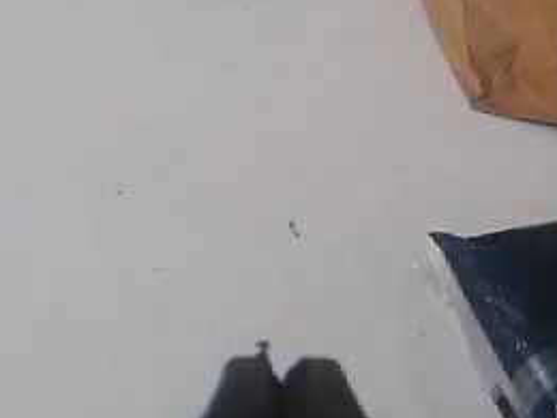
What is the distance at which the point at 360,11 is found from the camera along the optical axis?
410mm

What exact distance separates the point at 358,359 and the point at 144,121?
0.12 metres

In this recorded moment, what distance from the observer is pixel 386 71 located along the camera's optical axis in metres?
0.38

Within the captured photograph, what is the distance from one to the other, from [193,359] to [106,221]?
0.186ft

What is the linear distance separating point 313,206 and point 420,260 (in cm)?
3.8

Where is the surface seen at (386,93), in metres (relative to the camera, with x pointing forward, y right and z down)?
(0.375, 0.039, -0.041)

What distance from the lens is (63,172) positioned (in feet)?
1.09

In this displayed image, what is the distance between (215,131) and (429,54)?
0.307 ft

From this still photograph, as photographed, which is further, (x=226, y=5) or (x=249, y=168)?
(x=226, y=5)

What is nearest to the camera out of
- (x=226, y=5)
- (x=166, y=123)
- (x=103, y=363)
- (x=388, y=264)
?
(x=103, y=363)

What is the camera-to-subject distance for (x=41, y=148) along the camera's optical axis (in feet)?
1.11

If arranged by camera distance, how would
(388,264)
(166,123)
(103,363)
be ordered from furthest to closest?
1. (166,123)
2. (388,264)
3. (103,363)

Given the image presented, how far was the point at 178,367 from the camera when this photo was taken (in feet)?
0.94

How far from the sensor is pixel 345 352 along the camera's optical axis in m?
0.29

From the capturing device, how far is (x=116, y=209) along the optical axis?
32.4 centimetres

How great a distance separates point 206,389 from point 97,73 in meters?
0.14

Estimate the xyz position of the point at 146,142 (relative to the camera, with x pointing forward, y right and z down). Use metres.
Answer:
(0.346, -0.043, -0.022)

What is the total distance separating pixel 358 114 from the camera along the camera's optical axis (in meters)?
0.37

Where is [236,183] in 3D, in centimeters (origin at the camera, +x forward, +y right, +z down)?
(33.6, -1.3, -0.8)

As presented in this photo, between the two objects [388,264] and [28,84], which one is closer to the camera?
[388,264]

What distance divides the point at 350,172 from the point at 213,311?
7.5 cm

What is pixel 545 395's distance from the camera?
0.27 metres

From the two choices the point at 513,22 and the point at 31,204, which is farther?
the point at 513,22
